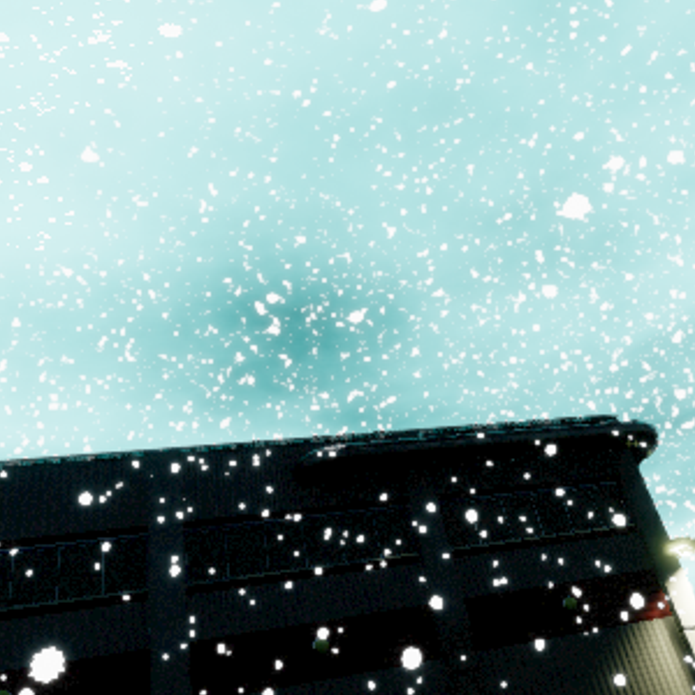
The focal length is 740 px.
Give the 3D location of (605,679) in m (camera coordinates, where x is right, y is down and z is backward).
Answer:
(7.73, 9.79, -22.81)

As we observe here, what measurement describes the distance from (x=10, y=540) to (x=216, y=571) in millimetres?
5666

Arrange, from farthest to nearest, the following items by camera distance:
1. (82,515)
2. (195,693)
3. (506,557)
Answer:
1. (506,557)
2. (82,515)
3. (195,693)

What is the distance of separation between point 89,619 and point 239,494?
520 cm

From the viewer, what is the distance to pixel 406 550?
23811mm

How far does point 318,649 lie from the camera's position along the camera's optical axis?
21446 millimetres

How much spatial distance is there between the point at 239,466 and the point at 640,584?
13.6m

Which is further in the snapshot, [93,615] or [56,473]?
[56,473]

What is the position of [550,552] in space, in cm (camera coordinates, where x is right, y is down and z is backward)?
(666, 661, -2467)

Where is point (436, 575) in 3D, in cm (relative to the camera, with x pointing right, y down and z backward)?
(278, 686, -2322)

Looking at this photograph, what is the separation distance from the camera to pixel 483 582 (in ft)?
77.5

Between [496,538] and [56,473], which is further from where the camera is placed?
[496,538]

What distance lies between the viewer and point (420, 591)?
2307cm

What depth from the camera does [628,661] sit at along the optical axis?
23276 mm

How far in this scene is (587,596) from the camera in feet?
79.1

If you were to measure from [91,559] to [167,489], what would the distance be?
270 cm

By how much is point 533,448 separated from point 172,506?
11.8 meters

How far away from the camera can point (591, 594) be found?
2419 cm

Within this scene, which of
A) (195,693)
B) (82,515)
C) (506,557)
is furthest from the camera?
(506,557)

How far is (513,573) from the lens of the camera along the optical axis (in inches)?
946

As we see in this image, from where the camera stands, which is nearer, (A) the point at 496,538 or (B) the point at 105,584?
(B) the point at 105,584

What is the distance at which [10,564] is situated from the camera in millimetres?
21235

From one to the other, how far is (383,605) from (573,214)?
2036 centimetres
